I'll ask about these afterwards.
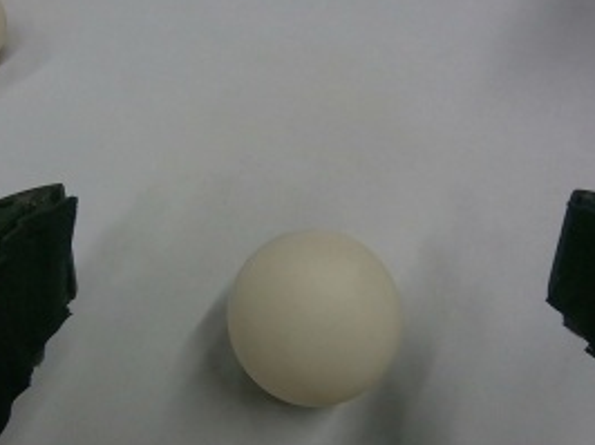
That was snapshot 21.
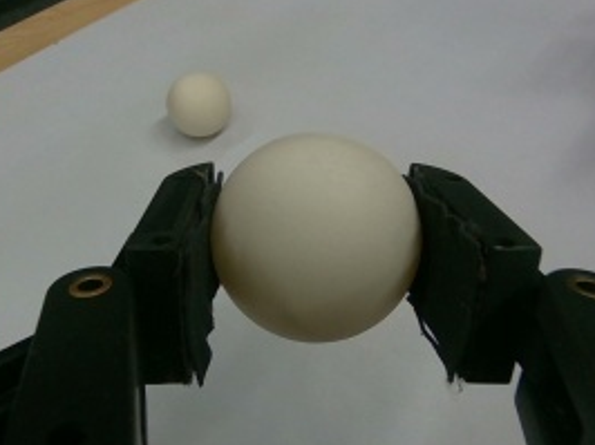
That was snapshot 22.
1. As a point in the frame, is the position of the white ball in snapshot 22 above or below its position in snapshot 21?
above
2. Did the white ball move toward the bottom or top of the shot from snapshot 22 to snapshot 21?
bottom
